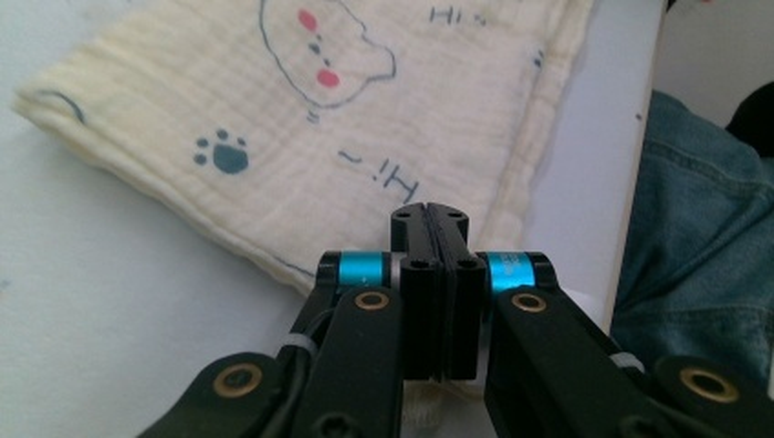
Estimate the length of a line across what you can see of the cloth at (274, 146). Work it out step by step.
Physical size ~ 15.3 cm
Opposite edges: (70, 146), (543, 146)
Size in the image = 543 - 70 = 473 px
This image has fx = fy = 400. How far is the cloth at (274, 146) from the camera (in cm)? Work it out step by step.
Distance = focal length * physical size / size in the image = 400 * 15.3 / 473 = 12.9 cm
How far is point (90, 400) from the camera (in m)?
0.090
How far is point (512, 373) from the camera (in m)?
0.066
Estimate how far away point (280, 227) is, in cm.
9.9
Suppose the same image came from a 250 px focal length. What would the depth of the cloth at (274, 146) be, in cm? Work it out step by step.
Distance = focal length * physical size / size in the image = 250 * 15.3 / 473 = 8.1 cm
